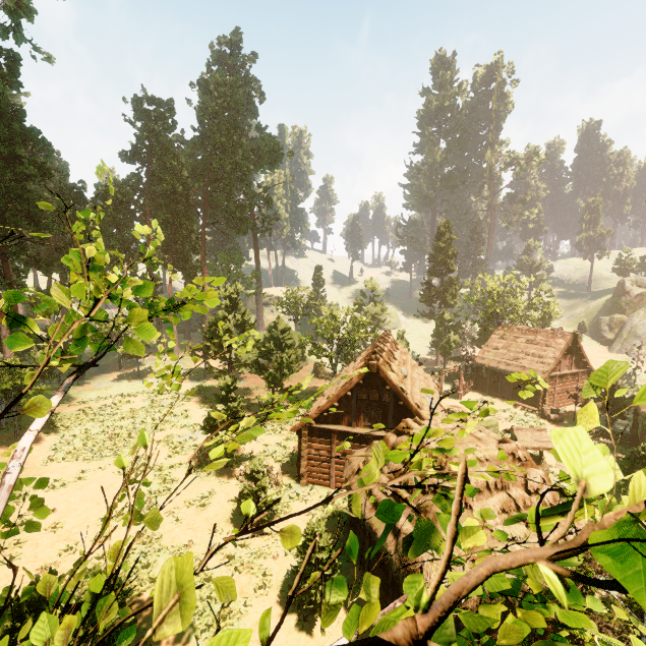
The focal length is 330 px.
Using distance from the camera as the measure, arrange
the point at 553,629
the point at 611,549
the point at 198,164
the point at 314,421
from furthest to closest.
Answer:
the point at 198,164, the point at 314,421, the point at 553,629, the point at 611,549

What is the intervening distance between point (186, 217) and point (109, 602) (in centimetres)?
5153

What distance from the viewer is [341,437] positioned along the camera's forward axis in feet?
61.4

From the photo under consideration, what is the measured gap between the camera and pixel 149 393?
109 feet

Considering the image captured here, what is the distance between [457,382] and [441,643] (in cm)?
3955

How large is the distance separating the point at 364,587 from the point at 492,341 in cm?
4122

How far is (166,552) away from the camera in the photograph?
14608 millimetres

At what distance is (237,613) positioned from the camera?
11995 millimetres

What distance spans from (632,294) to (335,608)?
243 feet

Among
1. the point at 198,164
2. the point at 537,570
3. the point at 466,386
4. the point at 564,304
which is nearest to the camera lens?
the point at 537,570

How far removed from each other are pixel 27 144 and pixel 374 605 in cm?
4119

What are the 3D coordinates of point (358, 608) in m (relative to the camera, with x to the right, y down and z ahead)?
(0.37, 2.92, 3.32)

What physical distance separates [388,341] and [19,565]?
22465mm

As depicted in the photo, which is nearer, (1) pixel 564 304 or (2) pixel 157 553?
(2) pixel 157 553

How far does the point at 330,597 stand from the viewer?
344 cm

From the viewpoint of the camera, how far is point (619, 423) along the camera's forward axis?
30.2m

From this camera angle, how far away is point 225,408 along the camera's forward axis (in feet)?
66.2

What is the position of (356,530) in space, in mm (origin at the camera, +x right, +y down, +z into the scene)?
(1525, 9389, 14713)

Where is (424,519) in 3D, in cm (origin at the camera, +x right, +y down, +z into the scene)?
(112, 217, 359)

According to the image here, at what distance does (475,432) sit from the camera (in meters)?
12.6

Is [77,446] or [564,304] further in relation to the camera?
[564,304]

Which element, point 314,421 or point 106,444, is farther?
point 106,444

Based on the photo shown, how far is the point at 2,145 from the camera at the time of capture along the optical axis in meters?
26.2
